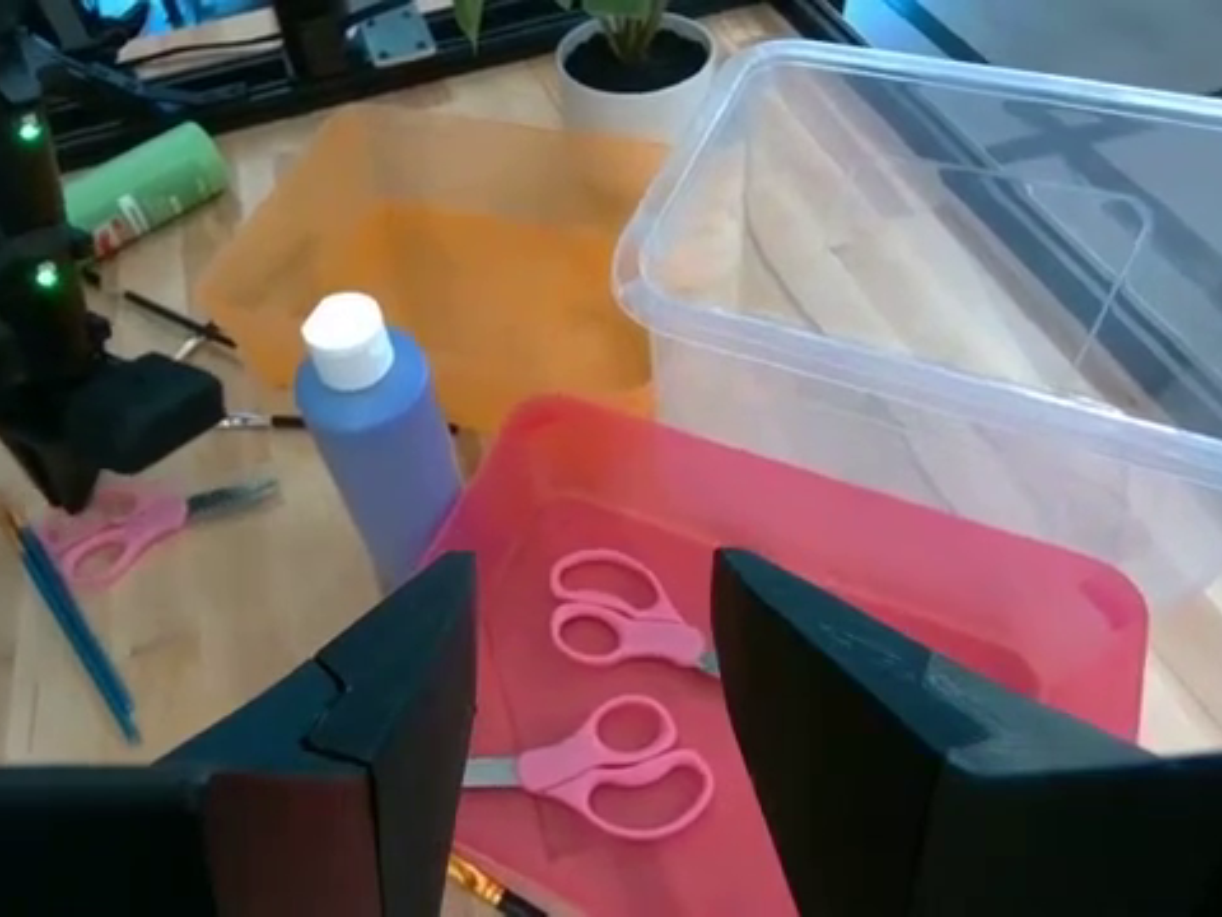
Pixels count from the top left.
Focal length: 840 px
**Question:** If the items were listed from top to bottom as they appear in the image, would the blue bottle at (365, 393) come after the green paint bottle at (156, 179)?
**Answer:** yes

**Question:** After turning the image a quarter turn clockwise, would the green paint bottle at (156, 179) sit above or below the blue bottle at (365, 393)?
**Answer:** above

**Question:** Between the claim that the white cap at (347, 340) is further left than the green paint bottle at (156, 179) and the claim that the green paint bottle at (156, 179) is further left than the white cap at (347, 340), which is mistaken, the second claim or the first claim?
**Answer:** the first claim

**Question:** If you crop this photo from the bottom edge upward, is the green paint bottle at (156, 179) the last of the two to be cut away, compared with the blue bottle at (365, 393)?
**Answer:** yes

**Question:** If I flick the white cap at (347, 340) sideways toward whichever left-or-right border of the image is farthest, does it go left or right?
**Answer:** right

